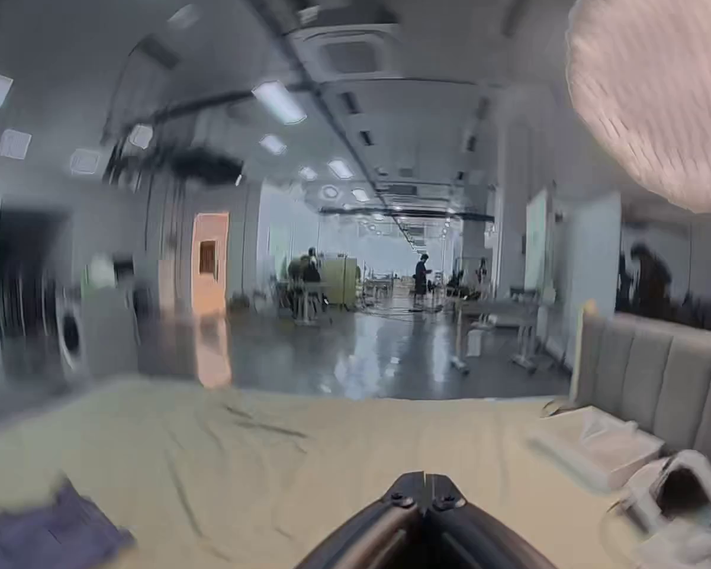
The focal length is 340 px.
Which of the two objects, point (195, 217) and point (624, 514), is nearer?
point (624, 514)

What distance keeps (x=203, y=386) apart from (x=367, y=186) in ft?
21.47

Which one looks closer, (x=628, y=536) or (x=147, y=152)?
(x=628, y=536)

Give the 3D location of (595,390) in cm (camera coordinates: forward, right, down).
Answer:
(86.2, 77.5, 32.9)

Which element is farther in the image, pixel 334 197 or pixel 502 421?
pixel 334 197

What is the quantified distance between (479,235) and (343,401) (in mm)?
5860

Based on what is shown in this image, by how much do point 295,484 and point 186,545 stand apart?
0.27 metres

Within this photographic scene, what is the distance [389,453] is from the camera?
0.74 metres

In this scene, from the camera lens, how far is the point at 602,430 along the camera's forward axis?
0.58 meters

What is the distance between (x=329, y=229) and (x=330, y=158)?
157.5 cm

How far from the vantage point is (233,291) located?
7102 mm

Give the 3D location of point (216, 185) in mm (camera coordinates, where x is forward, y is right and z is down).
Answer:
(7213, -3174, -2276)

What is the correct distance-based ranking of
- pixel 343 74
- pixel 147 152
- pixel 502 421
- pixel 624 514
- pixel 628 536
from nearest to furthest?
pixel 628 536
pixel 624 514
pixel 502 421
pixel 343 74
pixel 147 152

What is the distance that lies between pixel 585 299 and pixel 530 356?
1066 millimetres

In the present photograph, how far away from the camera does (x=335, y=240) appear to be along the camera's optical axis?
23.773 feet

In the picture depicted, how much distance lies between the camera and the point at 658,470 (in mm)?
385

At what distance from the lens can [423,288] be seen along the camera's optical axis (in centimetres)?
651.5

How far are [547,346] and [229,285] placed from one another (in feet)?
20.39

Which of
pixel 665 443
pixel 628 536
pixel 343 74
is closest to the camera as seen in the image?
pixel 628 536

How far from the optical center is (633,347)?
2.269 feet

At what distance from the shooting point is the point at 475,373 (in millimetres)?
3061

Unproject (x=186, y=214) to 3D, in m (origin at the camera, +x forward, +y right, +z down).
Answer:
(7.111, -3.860, -1.668)

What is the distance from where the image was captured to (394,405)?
1077 mm
